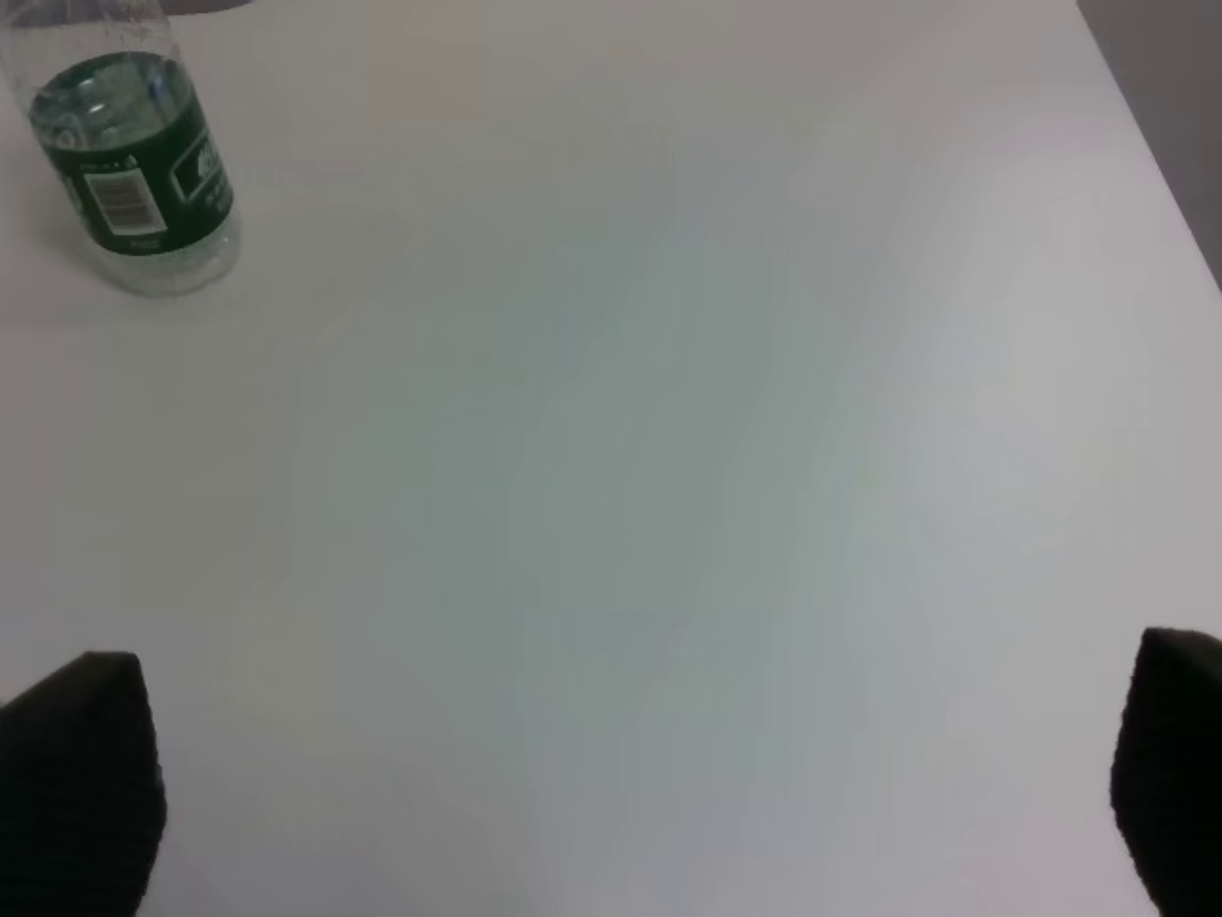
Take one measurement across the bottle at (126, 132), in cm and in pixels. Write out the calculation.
Physical size: about 5.4 cm
Edges: (52, 162), (199, 104)
Apparent size = sqrt((199 - 52)^2 + (162 - 104)^2) = 158 px
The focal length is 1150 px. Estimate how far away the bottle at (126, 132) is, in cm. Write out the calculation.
Depth = focal length * physical size / apparent size = 1150 * 5.4 / 158 = 39.3 cm
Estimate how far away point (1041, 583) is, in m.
0.361
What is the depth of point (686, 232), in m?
0.465
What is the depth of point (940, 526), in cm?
37.5
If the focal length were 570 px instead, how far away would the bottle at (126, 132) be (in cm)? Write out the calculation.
Depth = focal length * physical size / apparent size = 570 * 5.4 / 158 = 19.5 cm
